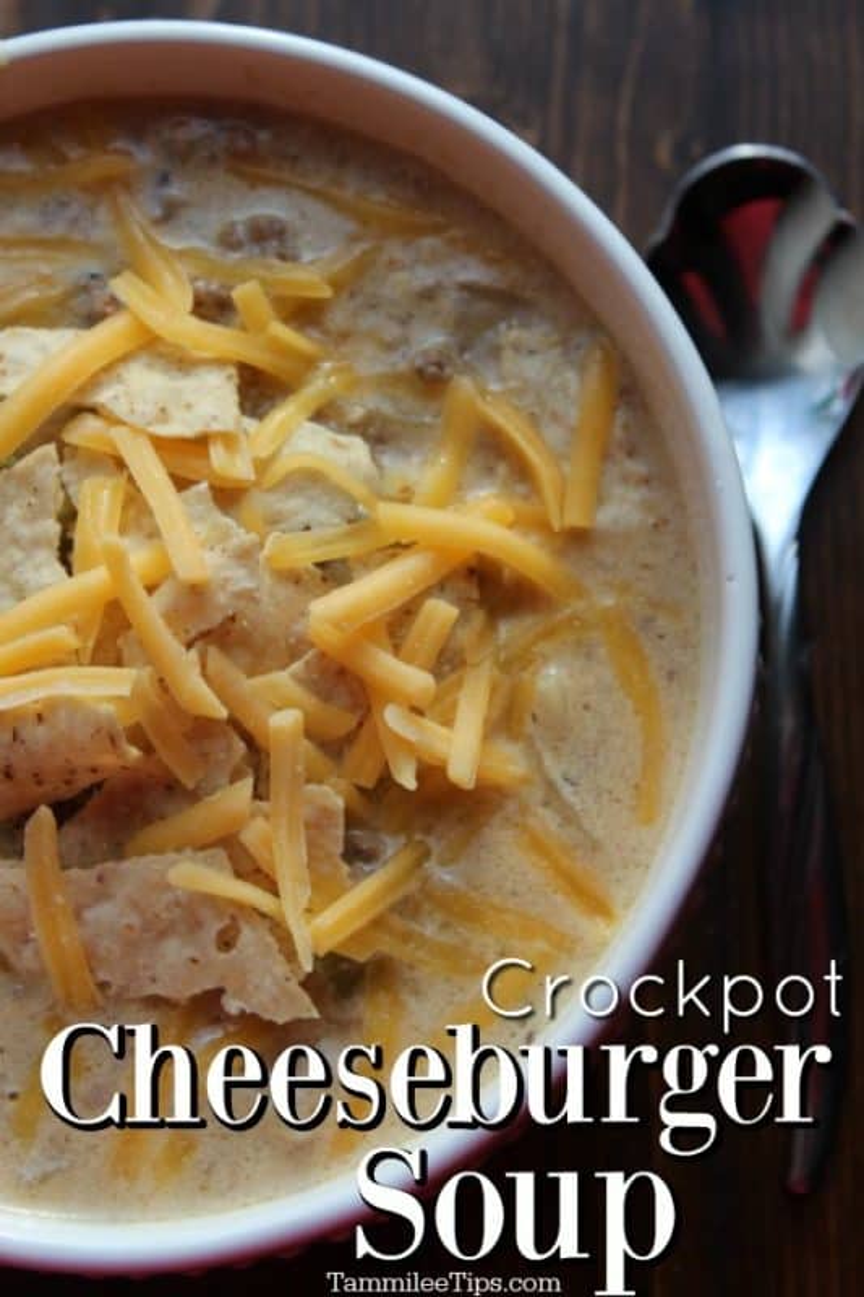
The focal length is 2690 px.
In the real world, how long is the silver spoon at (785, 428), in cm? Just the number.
16

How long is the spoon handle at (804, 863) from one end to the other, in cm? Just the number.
9

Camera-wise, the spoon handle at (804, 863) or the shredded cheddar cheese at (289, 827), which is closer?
shredded cheddar cheese

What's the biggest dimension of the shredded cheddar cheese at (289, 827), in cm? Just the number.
3

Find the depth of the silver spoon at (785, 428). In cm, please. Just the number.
41

